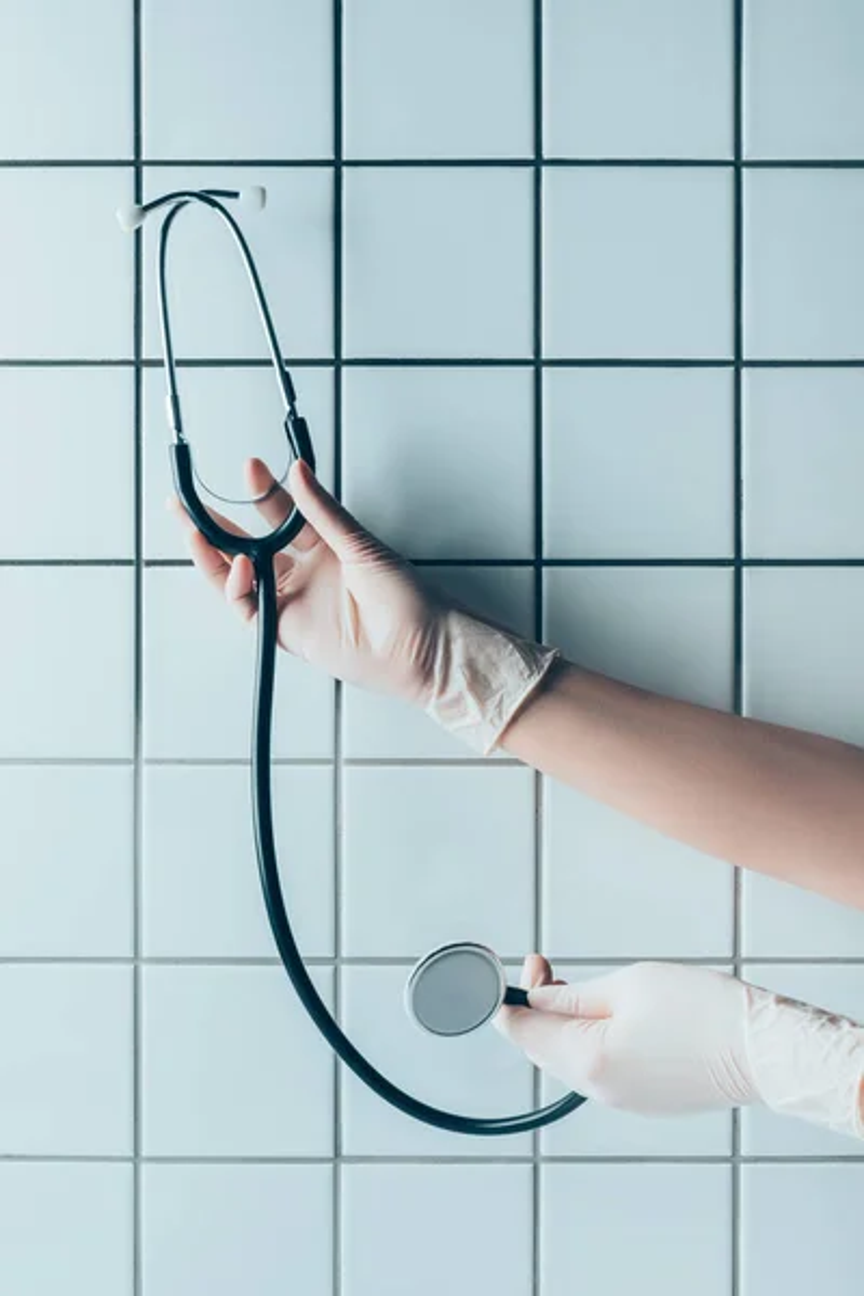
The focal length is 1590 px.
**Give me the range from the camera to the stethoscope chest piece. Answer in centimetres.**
68.5 centimetres, roughly.

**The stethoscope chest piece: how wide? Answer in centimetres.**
Approximately 4.4 centimetres.

